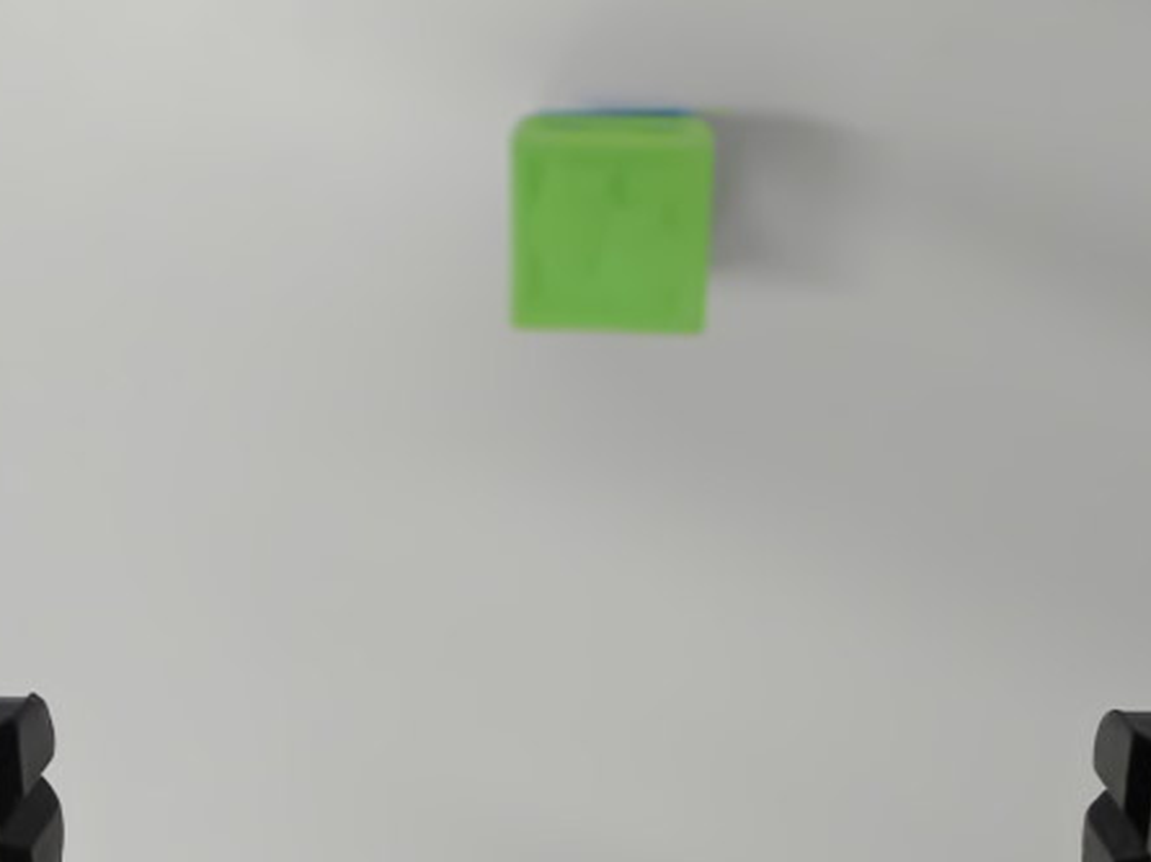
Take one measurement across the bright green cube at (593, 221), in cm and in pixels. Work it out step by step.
True size ~ 5.3 cm
Opposite edges: (514, 219), (711, 225)
Apparent size = sqrt((711 - 514)**2 + (225 - 219)**2) = 197 px
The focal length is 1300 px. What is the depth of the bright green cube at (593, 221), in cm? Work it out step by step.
Distance from the camera = focal length * true size / apparent size = 1300 * 5.3 / 197 = 35.0 cm
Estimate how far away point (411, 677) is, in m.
0.513
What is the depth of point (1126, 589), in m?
0.494
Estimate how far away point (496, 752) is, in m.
0.521
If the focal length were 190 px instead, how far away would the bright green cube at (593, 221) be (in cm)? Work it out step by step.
Distance from the camera = focal length * true size / apparent size = 190 * 5.3 / 197 = 5.1 cm
